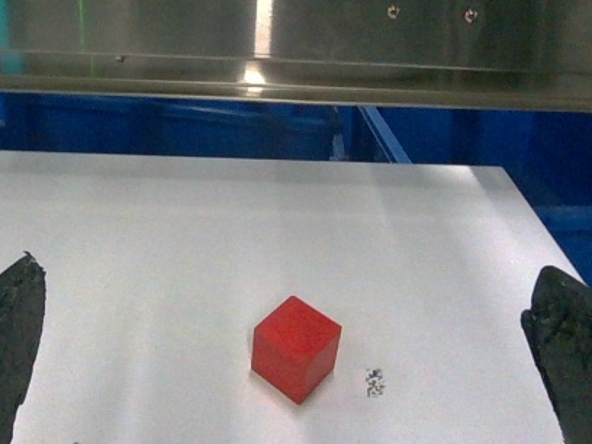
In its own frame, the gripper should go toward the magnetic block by 2.2 cm to the right and 17.6 cm down.
